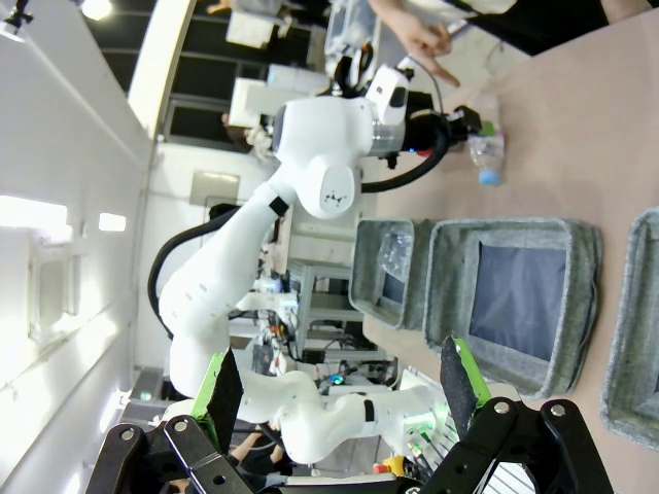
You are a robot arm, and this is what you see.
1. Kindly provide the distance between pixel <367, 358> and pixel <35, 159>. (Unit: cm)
271.4 cm
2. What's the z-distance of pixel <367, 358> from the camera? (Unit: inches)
98.0 in
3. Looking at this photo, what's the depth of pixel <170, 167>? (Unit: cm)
528.1 cm
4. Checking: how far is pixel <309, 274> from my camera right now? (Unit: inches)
91.5 in
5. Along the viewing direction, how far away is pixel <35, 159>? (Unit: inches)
78.2 in
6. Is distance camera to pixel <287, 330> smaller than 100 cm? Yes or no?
no
